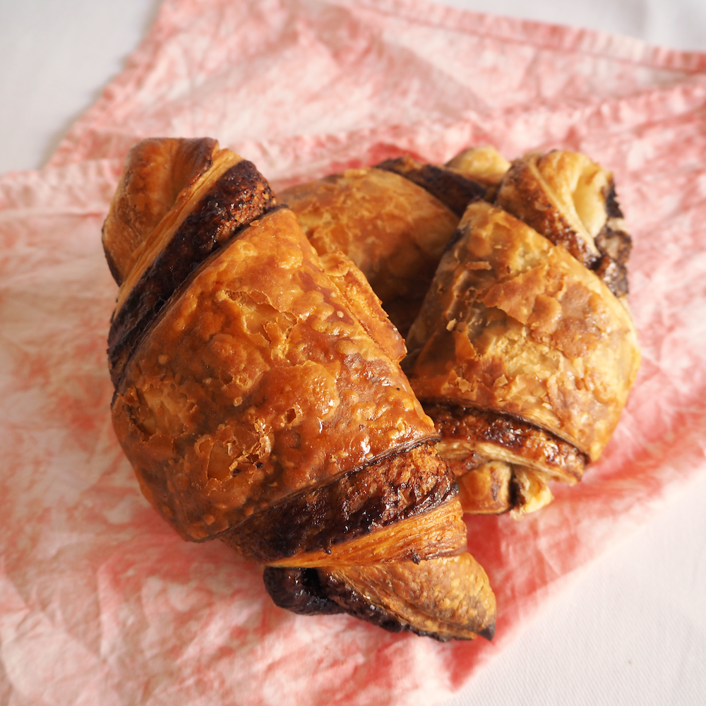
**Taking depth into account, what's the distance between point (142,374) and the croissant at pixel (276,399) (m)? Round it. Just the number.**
0.03

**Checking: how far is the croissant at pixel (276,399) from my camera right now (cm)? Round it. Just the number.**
22

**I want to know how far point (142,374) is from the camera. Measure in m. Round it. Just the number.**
0.23

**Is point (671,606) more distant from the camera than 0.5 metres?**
Nope

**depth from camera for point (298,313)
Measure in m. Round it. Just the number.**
0.22

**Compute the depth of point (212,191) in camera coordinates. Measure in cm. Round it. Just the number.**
24

